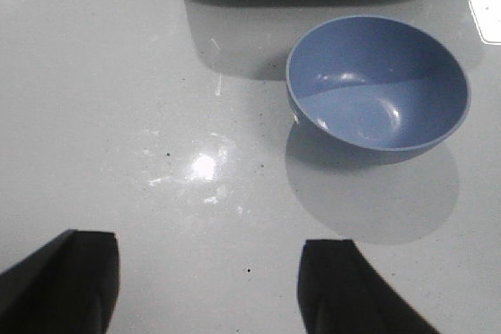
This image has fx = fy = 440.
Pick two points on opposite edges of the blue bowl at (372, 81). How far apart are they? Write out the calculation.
True span ≈ 13.4 cm
Opposite edges: (293, 48), (462, 121)
Span in pixels = √((462 − 293)² + (121 − 48)²) = 184 px
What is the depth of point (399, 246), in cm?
32.1
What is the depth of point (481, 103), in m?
0.391
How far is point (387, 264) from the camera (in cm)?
31.5
